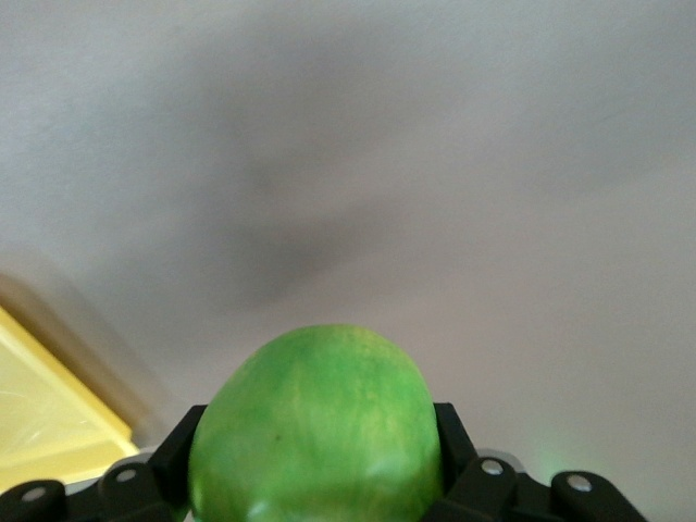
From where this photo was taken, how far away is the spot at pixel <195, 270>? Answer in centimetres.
Approximately 35.6 cm.
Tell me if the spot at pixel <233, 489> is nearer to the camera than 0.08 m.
No.
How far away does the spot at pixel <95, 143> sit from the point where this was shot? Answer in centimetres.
Approximately 29.8 cm.
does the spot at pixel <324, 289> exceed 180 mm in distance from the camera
Yes.
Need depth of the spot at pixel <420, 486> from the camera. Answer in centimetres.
Approximately 11.2 cm.
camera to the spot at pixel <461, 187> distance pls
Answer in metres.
Approximately 0.311 m.
